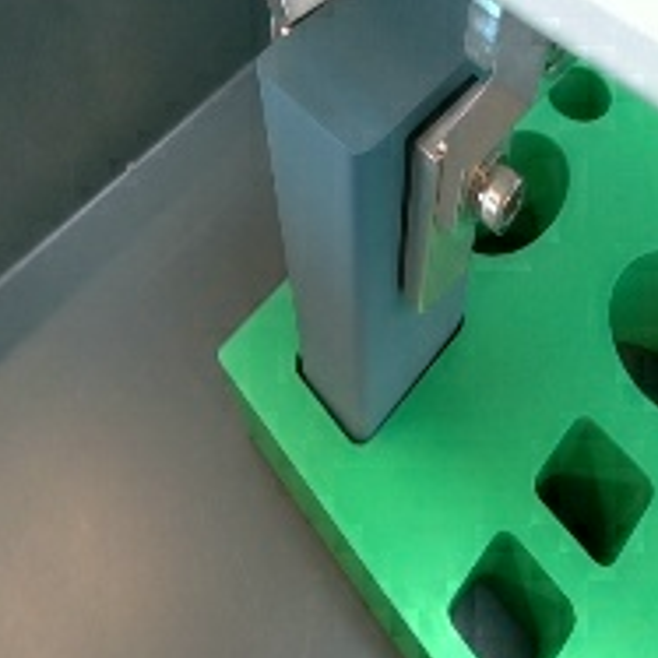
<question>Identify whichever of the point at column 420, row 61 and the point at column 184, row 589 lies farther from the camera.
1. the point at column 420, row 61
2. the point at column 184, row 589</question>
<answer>2</answer>
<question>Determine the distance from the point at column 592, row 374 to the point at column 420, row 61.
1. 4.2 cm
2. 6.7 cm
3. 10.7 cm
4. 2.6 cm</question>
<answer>3</answer>
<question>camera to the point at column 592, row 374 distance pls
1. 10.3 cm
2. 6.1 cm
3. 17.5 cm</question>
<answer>3</answer>
